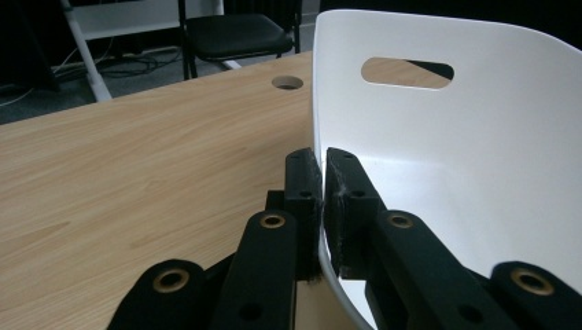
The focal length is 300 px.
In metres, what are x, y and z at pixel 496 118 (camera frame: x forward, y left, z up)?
(0.264, -0.185, 0.041)

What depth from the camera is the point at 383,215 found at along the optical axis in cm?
7.4

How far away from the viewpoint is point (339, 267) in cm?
8.1

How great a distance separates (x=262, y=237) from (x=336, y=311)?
27 millimetres

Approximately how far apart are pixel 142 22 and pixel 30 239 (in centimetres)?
166.4

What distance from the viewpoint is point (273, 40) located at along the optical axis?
3.522ft

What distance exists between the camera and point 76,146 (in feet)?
1.058

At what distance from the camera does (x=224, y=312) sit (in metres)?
0.048

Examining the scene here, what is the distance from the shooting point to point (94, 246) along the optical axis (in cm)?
23.3

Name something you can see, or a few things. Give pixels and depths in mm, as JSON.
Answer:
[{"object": "thin wall", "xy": [481, 138], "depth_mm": 279}]

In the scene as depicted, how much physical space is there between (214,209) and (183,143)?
10.8 centimetres

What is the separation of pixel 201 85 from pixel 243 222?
0.263 metres

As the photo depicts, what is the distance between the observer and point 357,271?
82 mm

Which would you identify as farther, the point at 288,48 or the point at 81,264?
the point at 288,48

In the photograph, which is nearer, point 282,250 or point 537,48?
point 282,250

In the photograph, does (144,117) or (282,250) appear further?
(144,117)

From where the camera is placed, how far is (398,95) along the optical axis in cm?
28.0

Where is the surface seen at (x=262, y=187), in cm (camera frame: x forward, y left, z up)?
(29.1, 2.6, -2.2)
